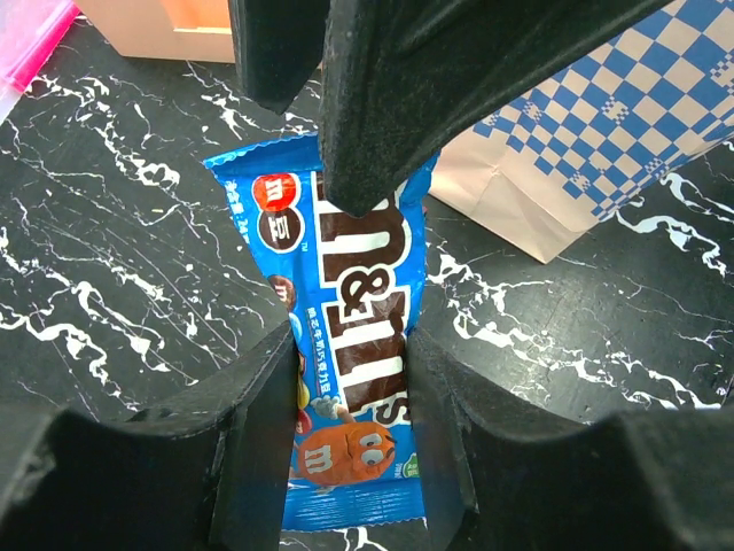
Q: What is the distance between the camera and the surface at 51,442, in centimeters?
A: 3.4 cm
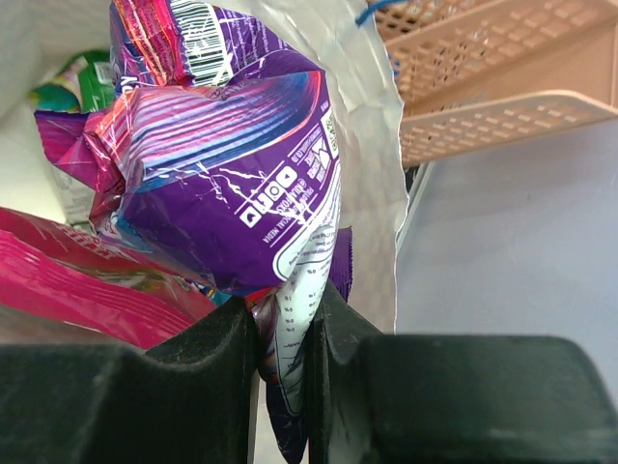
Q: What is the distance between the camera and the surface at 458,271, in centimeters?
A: 47.2 cm
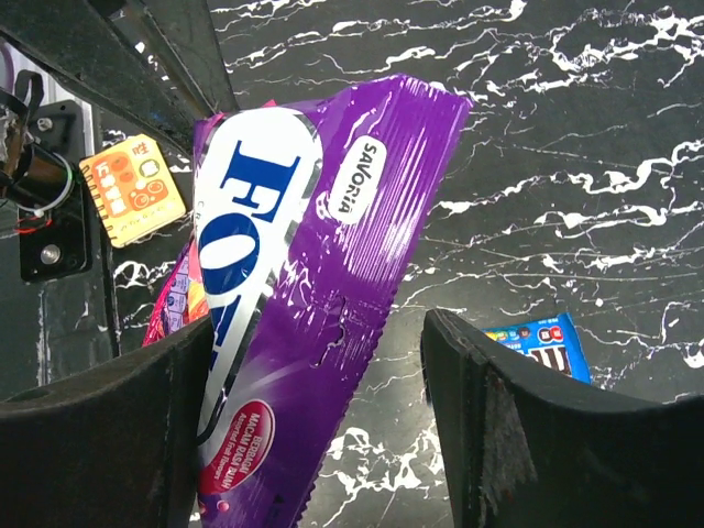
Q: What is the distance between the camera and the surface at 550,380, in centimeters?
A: 8.4 cm
